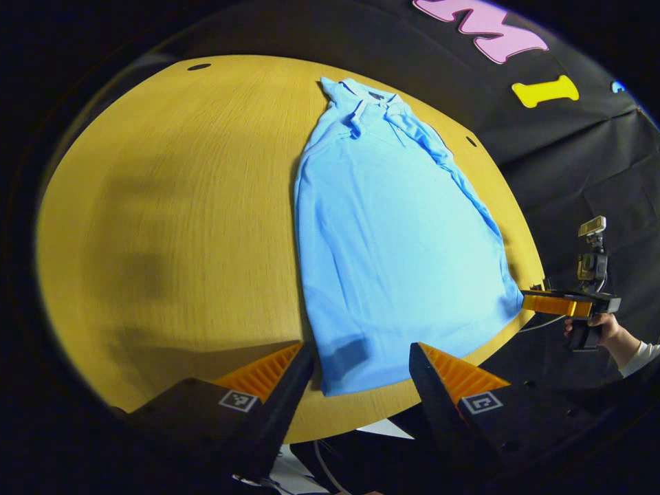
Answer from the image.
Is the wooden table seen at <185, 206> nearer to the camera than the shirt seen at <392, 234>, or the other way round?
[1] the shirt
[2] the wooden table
2
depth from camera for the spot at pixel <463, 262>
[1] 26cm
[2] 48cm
1
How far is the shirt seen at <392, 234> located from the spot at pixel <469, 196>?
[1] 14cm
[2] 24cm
2
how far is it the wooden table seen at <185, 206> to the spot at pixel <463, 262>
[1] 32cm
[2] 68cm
1
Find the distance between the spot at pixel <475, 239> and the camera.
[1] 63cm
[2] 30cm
2
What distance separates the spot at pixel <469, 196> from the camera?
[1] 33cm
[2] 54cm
1
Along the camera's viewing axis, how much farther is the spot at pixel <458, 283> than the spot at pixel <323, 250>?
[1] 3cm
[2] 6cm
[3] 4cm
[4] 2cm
2
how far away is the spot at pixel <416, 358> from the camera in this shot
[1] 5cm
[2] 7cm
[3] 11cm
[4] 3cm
3
